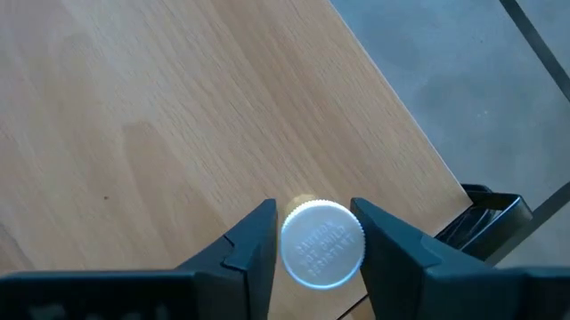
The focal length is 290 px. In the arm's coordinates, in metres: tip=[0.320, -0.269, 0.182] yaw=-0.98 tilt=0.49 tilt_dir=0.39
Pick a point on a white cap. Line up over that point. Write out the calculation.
White cap: at (322, 244)
Going straight down, the gripper lands at: (317, 210)
Gap right in the image ~ -0.003 m
Gap up in the image ~ -0.009 m
Image right, in the arm's axes = (cos(yaw), sin(yaw)) = (cos(-0.98), sin(-0.98)) = (0.557, -0.830)
Image up, in the arm's axes = (-sin(yaw), cos(yaw)) = (0.830, 0.557)
Move = gap right * image right + gap up * image up = -0.003 * (0.557, -0.830) + (-0.009) * (0.830, 0.557) = (-0.009, -0.003) m
Target = tip + move = (0.320, -0.269) + (-0.009, -0.003) = (0.311, -0.272) m
Distance to move = sqrt((-0.009)**2 + (-0.003)**2) = 0.009 m
Already lined up (within 0.02 m)? 0.009 < 0.02, so yes
